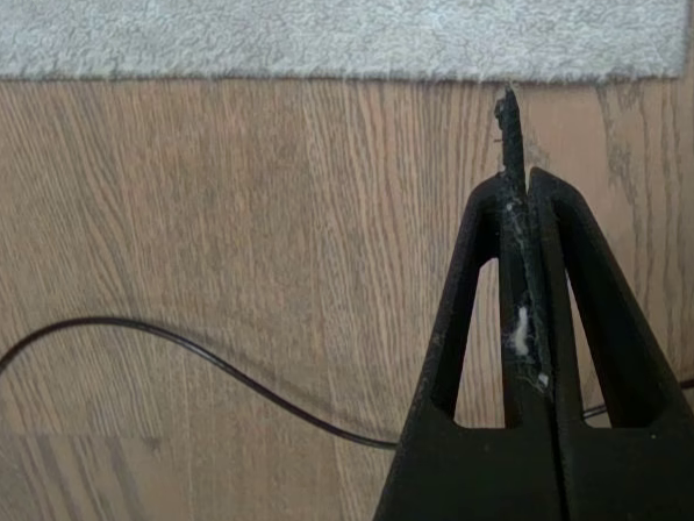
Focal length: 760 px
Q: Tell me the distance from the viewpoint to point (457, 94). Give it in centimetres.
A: 45 cm.
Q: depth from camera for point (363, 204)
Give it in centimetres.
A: 49 cm.
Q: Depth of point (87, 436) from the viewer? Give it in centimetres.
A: 62 cm.
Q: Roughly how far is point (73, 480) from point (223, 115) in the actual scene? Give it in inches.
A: 13 in.
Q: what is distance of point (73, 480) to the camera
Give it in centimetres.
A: 64 cm.
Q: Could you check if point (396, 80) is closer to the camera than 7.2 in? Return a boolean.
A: False
